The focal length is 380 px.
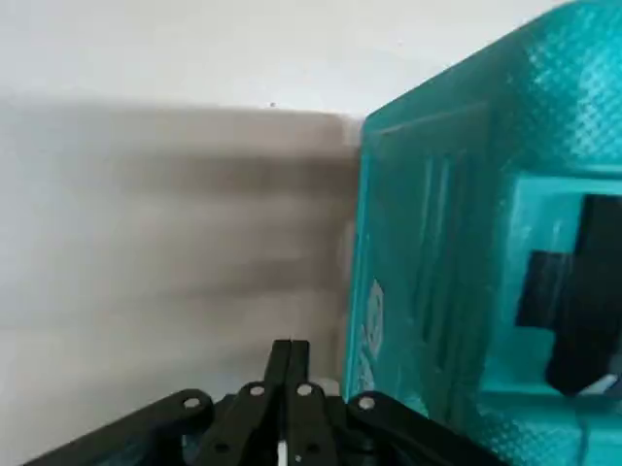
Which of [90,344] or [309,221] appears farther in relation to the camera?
[309,221]

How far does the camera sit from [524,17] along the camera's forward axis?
40.2 centimetres

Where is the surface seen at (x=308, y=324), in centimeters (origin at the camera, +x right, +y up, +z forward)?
(-0.4, -8.0, 35.1)

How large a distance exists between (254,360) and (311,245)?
11.4 cm

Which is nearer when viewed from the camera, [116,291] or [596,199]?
[596,199]

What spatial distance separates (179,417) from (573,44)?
13.4 centimetres

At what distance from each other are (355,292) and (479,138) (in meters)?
0.203

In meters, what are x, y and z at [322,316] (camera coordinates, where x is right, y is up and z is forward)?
(0.009, -0.073, 0.356)

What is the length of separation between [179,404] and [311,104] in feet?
0.844

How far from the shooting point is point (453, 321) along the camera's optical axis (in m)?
0.126

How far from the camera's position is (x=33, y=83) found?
0.719ft

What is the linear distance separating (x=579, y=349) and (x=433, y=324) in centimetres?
4.8

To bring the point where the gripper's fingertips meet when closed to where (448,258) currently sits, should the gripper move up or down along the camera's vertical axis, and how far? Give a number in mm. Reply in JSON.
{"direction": "up", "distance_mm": 43}

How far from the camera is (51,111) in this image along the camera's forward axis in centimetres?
22.6

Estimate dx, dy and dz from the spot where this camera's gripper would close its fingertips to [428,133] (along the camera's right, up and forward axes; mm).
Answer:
(59, 97, 10)

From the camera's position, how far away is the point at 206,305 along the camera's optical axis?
0.980 ft

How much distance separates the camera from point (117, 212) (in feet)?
0.834

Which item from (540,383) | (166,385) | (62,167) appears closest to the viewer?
(540,383)

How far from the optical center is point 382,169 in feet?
0.824

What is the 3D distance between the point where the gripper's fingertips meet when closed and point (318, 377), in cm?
23.2

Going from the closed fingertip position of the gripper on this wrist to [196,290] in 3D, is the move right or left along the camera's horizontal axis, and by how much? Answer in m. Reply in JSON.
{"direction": "left", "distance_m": 0.082}

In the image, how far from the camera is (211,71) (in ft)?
0.862

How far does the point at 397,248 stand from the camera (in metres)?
0.203

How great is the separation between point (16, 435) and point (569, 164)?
34.9cm

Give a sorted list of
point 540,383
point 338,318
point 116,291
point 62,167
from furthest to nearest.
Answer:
point 338,318 > point 116,291 > point 62,167 > point 540,383

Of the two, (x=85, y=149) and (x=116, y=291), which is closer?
(x=85, y=149)

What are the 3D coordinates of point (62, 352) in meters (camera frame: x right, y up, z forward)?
(-0.173, -0.079, 0.258)
